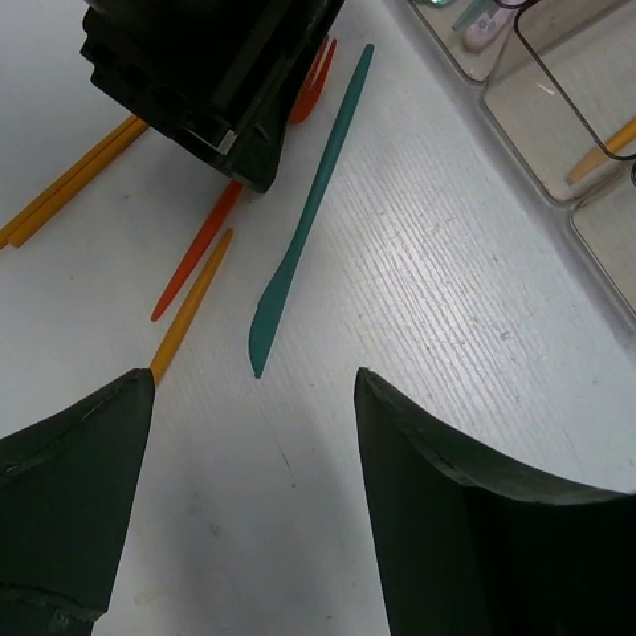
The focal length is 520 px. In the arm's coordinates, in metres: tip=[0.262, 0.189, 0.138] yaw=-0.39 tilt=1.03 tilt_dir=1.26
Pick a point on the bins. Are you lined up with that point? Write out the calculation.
Bins: pixel (566, 119)
Going straight down, the gripper lands at: (293, 389)
Gap right in the image: about 0.142 m
Gap up in the image: about 0.138 m
Image right, in the arm's axes = (cos(yaw), sin(yaw)) = (cos(-0.39), sin(-0.39)) = (0.925, -0.380)
Image up, in the arm's axes = (-sin(yaw), cos(yaw)) = (0.380, 0.925)
Move = gap right * image right + gap up * image up = 0.142 * (0.925, -0.380) + 0.138 * (0.380, 0.925) = (0.184, 0.074) m
Target = tip + move = (0.262, 0.189) + (0.184, 0.074) = (0.446, 0.263) m
Distance to move = sqrt(0.184^2 + 0.074^2) = 0.198 m
Lined up (within 0.02 m)? 0.198 >= 0.02, so no
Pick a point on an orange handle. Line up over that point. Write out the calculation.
Orange handle: pixel (631, 126)
Going straight down, the gripper lands at: (293, 389)
Gap right in the image: about 0.171 m
Gap up in the image: about 0.131 m
Image right, in the arm's axes = (cos(yaw), sin(yaw)) = (cos(-0.39), sin(-0.39)) = (0.925, -0.380)
Image up, in the arm's axes = (-sin(yaw), cos(yaw)) = (0.380, 0.925)
Move = gap right * image right + gap up * image up = 0.171 * (0.925, -0.380) + 0.131 * (0.380, 0.925) = (0.208, 0.056) m
Target = tip + move = (0.262, 0.189) + (0.208, 0.056) = (0.470, 0.245) m
Distance to move = sqrt(0.208^2 + 0.056^2) = 0.215 m
Lined up already (within 0.02 m)? 0.215 >= 0.02, so no
